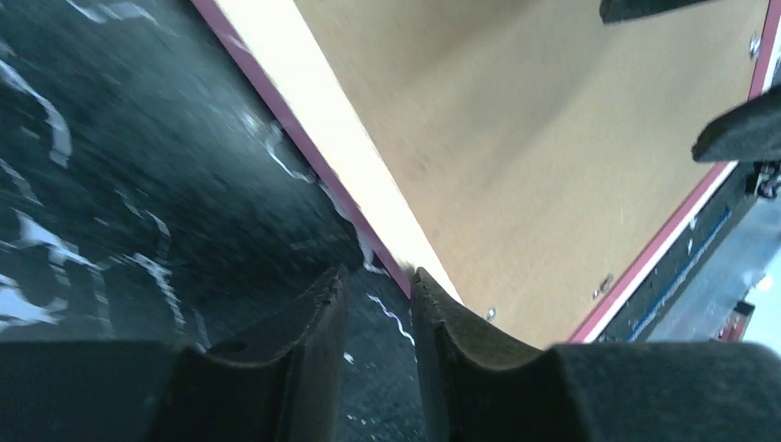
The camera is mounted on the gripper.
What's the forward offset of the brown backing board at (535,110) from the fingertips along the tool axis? 0.071 meters.
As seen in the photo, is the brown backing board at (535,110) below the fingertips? No.
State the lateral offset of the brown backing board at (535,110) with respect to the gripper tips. Right: 0.071 meters.
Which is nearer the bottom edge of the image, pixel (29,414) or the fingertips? Pixel (29,414).
